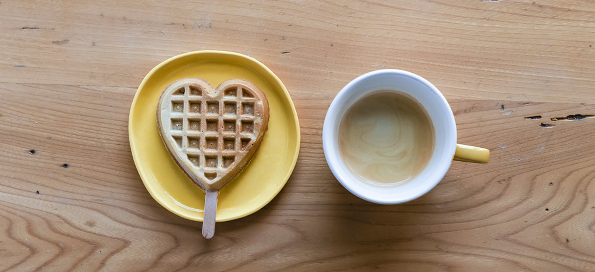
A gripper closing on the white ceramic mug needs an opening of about 97 mm.
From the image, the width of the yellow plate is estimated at 147 mm.
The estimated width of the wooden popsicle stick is 8 mm.
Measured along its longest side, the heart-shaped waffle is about 125 mm.
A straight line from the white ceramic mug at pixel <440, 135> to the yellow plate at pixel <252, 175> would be 157 mm long.
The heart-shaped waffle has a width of 89 mm.
